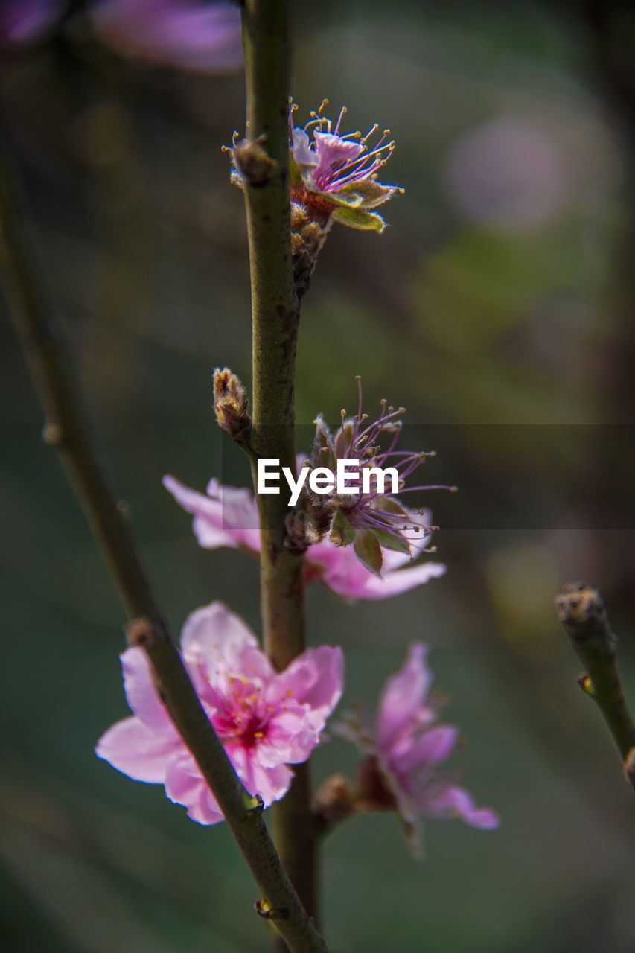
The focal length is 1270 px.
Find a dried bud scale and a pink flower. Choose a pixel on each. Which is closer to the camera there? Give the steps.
Dried bud scale: pixel (231, 405), depth ≈ 11.9 cm
Pink flower: pixel (319, 558), depth ≈ 14.4 cm
Depths: 11.9 < 14.4
Answer: dried bud scale
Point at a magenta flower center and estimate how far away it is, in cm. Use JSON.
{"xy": [336, 152], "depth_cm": 13.2}
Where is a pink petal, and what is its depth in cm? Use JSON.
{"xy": [362, 578], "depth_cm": 14.6}
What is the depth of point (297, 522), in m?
0.124
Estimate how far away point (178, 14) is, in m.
0.212
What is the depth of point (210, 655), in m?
0.142
